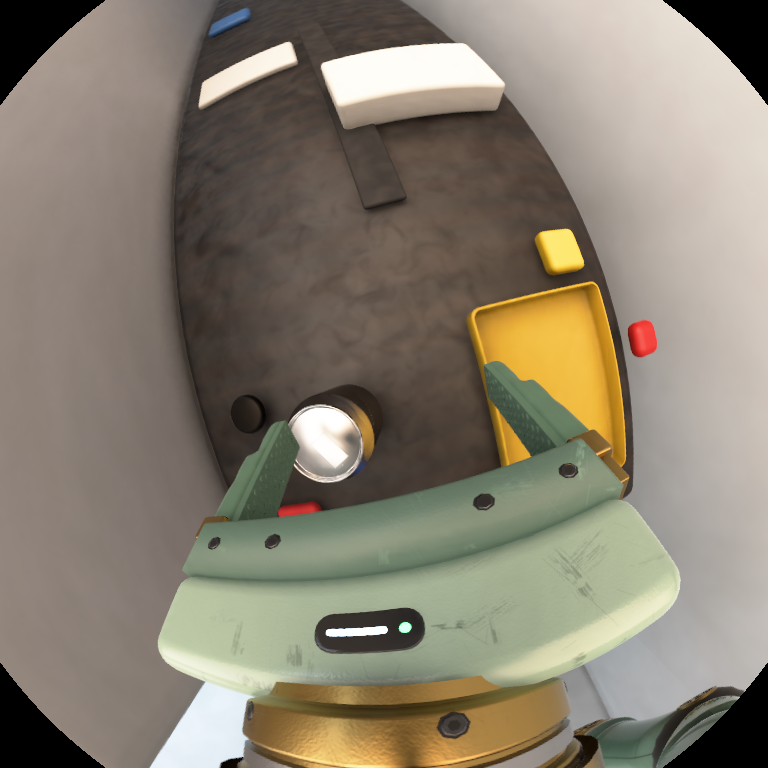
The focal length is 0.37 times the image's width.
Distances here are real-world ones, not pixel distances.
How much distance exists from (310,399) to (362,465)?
6.0 centimetres

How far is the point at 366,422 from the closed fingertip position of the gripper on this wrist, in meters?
0.050

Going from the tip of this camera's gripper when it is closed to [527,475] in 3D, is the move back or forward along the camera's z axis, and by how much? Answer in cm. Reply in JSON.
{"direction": "back", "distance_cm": 9.6}

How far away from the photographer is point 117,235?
0.200m

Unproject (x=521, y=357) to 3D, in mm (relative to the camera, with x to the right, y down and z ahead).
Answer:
(145, -28, 277)

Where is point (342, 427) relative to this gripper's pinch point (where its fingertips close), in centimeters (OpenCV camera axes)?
(-2.9, 1.6, 3.8)

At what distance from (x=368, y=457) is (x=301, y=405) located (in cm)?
6.1

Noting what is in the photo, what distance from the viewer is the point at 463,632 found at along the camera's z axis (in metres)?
0.031

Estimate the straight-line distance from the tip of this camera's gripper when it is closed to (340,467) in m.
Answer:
0.068

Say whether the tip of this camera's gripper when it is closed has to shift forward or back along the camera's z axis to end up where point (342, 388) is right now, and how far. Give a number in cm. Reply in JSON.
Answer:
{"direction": "forward", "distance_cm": 8.9}

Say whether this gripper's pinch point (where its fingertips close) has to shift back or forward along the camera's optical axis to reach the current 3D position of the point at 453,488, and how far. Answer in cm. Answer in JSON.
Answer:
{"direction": "back", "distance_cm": 9.2}

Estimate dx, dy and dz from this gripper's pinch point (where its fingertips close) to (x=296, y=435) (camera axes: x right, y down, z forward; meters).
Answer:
(-0.063, 0.023, 0.041)

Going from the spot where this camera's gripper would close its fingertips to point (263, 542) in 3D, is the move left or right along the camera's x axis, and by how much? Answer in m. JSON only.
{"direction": "left", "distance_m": 0.031}

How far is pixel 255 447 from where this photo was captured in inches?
12.22

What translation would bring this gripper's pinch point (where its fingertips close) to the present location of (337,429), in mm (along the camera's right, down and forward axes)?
(-33, 17, 38)

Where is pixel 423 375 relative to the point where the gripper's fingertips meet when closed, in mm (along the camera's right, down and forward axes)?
(39, -22, 137)

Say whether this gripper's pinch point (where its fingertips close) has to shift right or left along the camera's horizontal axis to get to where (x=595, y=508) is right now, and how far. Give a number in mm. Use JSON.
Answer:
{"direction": "right", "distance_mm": 41}

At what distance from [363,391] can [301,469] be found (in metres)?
0.096

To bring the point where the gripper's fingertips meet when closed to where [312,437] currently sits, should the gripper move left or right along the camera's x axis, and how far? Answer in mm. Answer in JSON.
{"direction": "left", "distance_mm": 51}

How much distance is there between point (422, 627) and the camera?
3.3 centimetres
